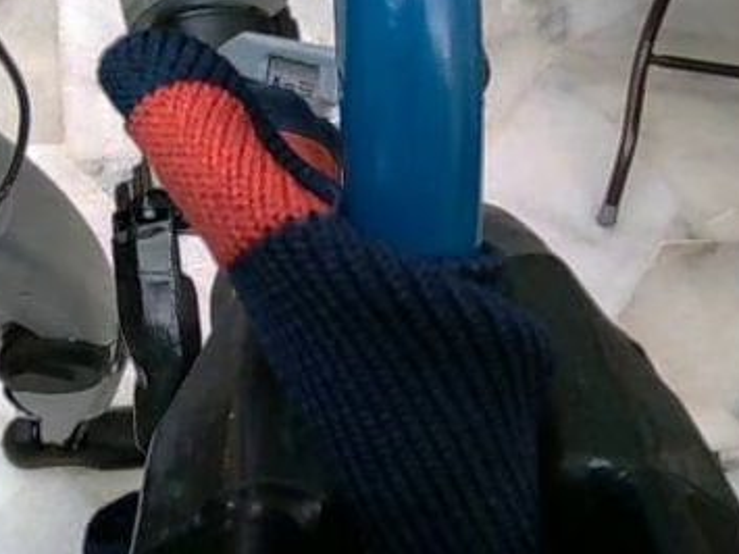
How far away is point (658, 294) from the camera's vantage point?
3.814ft

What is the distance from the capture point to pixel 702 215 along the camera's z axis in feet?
4.068

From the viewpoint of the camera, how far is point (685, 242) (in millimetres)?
1211

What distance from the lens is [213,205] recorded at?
64 mm

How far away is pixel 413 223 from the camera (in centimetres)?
6.6

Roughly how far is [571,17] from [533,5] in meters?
0.065

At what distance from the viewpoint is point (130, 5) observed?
32.8 centimetres

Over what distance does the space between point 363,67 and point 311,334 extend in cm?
2.1

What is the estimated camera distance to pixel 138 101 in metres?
0.071

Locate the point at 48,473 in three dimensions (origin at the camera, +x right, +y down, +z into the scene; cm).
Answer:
(-36.2, 22.1, 92.9)

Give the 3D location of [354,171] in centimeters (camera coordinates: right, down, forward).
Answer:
(-0.1, -0.8, 6.6)

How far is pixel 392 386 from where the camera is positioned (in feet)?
0.188

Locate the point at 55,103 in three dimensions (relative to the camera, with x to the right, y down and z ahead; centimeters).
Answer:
(-42.9, -23.7, 112.5)

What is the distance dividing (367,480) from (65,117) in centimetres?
116.1

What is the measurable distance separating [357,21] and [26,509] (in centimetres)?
96.6

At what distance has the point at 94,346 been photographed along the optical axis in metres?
0.564
